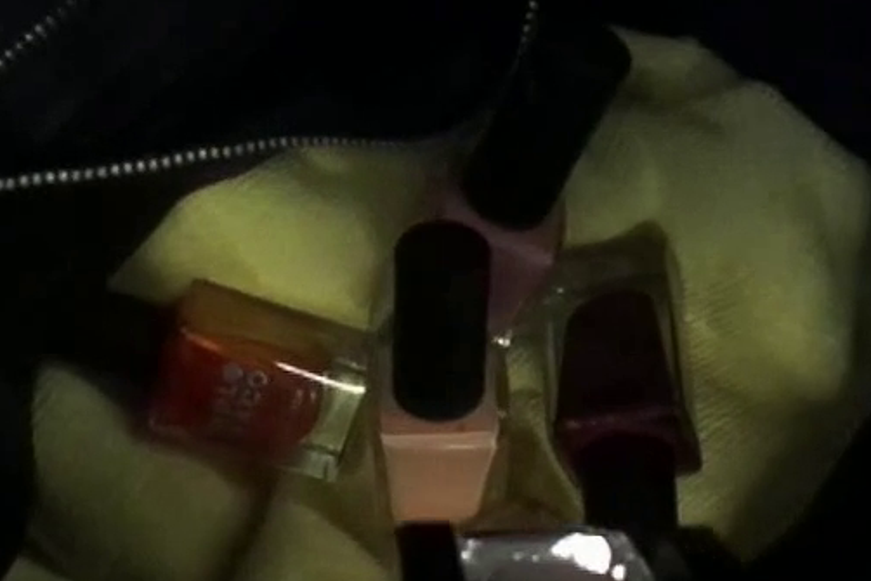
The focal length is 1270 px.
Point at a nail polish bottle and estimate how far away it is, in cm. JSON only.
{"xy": [436, 365], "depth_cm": 23.2}
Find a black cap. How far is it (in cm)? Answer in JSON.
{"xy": [568, 78], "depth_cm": 22.7}
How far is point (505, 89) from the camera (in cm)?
23.8
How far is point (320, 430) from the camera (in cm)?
26.9
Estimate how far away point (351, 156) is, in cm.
26.7
